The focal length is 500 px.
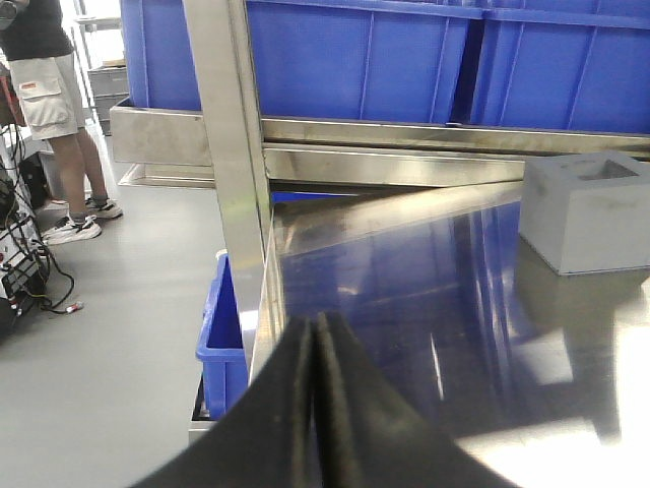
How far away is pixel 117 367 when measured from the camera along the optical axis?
5.209ft

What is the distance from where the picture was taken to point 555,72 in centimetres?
69.6

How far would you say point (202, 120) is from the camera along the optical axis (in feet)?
2.097

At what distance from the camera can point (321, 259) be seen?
50.1 cm

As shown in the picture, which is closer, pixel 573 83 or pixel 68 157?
pixel 573 83

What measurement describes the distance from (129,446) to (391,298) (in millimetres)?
1155

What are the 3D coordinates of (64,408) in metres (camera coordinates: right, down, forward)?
(-0.712, 0.530, 1.444)

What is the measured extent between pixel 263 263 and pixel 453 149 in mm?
301

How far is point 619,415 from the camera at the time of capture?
0.294 m

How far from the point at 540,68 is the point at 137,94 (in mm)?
551

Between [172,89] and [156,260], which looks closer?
[172,89]

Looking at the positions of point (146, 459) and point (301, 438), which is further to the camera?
point (146, 459)

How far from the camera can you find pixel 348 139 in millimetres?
670

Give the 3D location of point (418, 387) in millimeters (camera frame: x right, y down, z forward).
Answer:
(68, 107, 327)

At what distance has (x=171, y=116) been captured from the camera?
2.088 ft

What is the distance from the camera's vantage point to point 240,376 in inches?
32.67

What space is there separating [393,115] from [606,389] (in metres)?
0.483
